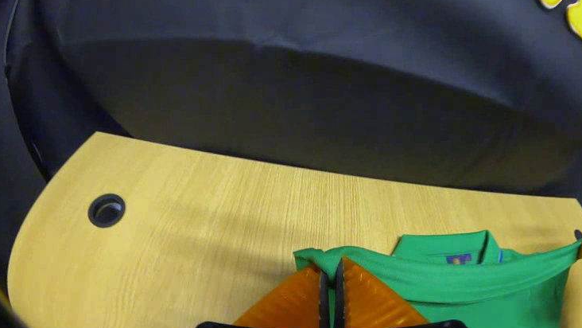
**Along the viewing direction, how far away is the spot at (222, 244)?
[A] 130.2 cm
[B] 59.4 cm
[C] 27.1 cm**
C

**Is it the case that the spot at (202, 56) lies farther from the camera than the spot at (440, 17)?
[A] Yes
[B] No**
A

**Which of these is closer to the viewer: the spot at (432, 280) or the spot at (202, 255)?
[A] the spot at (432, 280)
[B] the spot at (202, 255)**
A

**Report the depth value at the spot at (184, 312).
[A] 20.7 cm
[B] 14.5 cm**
A

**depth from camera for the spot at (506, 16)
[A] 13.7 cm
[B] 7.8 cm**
A

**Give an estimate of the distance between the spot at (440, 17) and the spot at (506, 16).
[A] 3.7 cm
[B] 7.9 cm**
B

